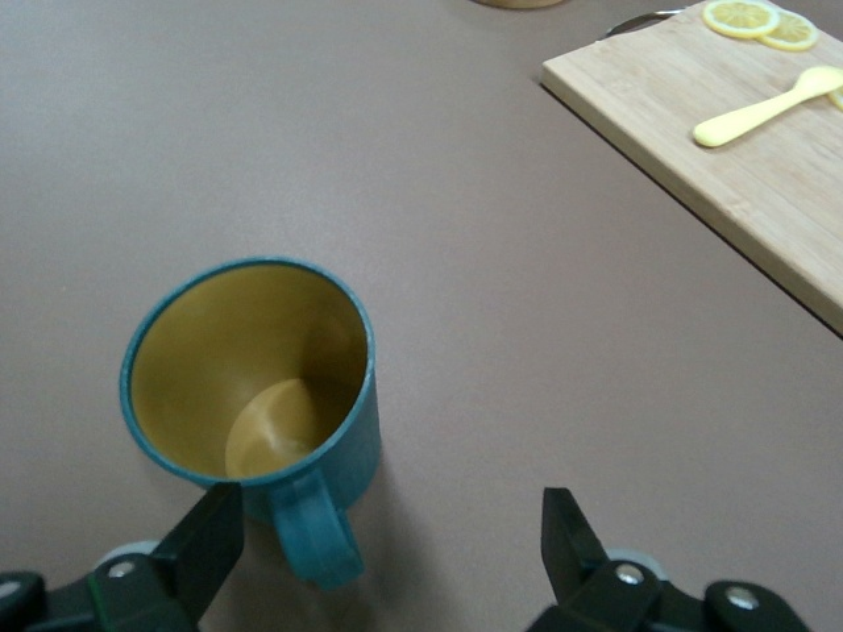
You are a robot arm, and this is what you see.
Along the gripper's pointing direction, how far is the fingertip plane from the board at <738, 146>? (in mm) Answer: The board at <738, 146>: 201 millimetres.
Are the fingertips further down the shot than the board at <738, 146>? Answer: Yes.
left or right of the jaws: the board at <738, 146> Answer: That's right.
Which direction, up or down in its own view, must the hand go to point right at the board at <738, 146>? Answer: Up.
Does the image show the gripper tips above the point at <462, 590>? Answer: Yes.
